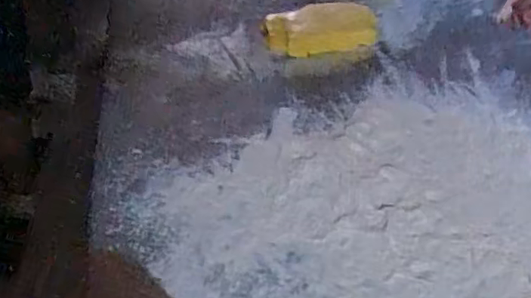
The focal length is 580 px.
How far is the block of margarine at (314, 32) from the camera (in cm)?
78.8
